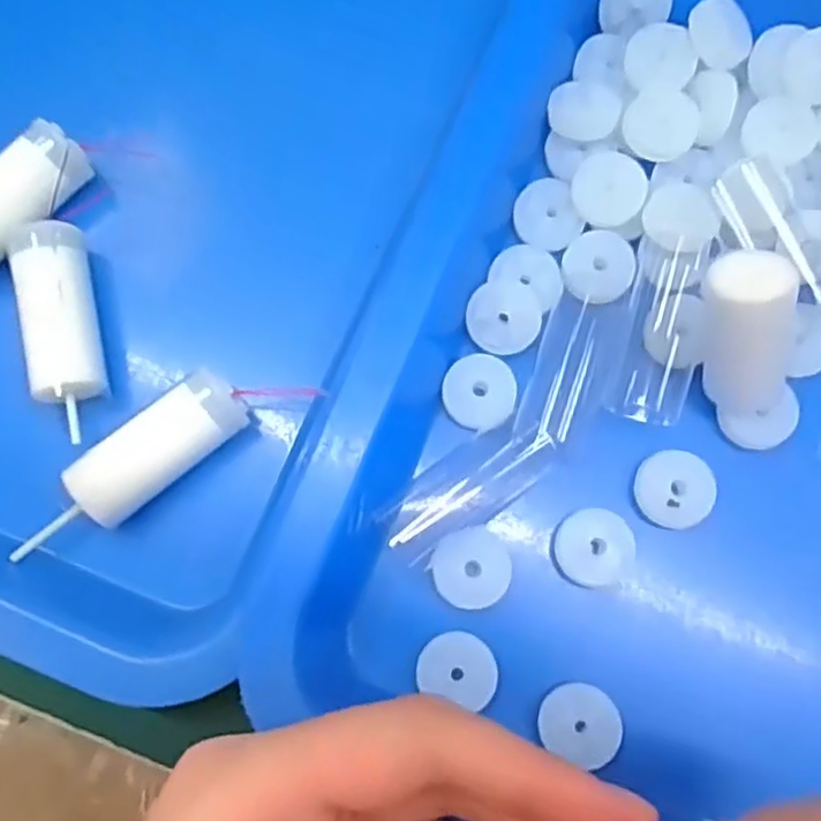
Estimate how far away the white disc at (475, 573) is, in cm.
21.2
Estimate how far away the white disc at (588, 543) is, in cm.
21.0
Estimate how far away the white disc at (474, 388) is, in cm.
22.1
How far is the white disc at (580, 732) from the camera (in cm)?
20.3
